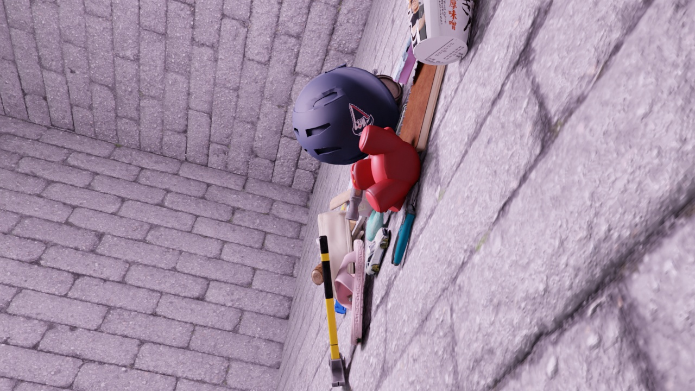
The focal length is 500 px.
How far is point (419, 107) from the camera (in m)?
0.967
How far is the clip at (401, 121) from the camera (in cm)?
109.8
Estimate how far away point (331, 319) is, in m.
1.039
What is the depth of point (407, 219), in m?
0.855
